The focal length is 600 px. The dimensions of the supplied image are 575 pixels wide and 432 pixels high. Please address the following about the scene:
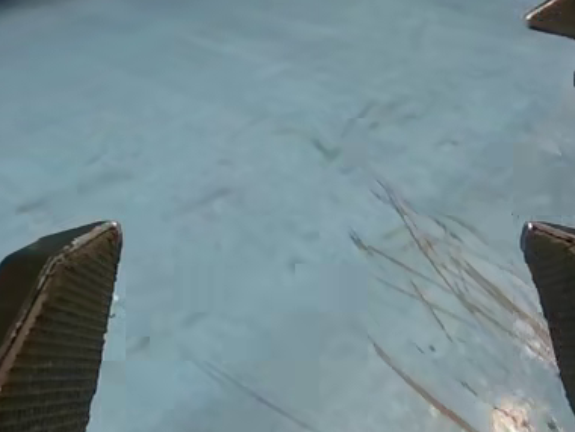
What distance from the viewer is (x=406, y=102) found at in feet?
0.993

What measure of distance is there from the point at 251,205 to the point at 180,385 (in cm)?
8.6

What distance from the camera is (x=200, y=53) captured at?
0.358 meters

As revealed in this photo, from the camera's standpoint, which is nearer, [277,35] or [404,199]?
[404,199]

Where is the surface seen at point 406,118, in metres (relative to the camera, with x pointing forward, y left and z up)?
(0.287, -0.058, 0.047)

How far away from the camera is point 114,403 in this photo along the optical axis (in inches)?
6.15

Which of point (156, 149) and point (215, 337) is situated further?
point (156, 149)

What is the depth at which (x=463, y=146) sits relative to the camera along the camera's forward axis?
267 millimetres

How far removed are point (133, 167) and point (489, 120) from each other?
0.168m

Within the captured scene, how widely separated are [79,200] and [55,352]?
0.165 metres

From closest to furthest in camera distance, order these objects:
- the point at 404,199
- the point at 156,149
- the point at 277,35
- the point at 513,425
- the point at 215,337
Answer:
the point at 513,425 < the point at 215,337 < the point at 404,199 < the point at 156,149 < the point at 277,35

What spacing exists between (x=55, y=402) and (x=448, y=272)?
0.148 meters

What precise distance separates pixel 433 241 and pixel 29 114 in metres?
0.206

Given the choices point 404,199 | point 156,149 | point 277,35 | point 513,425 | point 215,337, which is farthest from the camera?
point 277,35

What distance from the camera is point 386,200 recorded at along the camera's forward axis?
9.15 inches

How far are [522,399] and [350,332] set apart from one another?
49 mm

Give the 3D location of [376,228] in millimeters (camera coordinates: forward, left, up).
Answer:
(218, -32, -4)

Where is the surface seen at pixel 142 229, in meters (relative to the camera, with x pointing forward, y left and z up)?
(0.217, 0.052, -0.005)

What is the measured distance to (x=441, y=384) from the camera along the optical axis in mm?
162

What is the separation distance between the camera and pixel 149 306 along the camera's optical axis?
185mm

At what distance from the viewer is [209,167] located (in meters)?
0.253

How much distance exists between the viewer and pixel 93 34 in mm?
389

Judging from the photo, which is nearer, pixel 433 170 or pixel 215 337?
pixel 215 337
